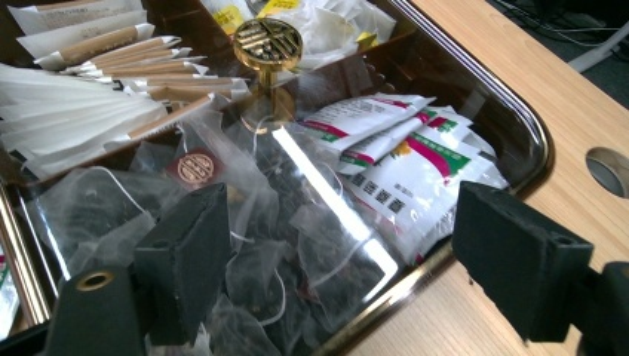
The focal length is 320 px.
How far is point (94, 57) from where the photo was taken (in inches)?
7.56

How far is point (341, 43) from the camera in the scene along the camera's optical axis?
0.23 m

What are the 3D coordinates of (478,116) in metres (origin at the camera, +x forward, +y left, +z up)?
(0.218, -0.112, 0.042)

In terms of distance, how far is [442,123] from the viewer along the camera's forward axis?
7.89 inches

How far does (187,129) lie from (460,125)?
161 millimetres

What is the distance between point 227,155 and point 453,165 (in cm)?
11.9

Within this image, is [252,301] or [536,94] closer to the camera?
[252,301]

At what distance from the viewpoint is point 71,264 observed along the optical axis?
0.405 ft

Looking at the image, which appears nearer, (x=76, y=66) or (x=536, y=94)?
(x=76, y=66)

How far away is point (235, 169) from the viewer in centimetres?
14.7

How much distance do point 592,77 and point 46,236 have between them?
1.91 metres

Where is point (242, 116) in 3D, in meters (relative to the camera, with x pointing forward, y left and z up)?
(0.166, 0.036, 0.032)

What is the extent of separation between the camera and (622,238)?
0.770 feet

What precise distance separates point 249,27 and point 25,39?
130 millimetres

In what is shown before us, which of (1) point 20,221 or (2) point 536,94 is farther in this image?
(2) point 536,94

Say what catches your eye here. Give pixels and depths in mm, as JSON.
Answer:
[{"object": "gold knob", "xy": [267, 45], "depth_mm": 150}]

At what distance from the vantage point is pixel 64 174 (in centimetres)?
13.9

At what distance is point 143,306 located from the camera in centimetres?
6.1
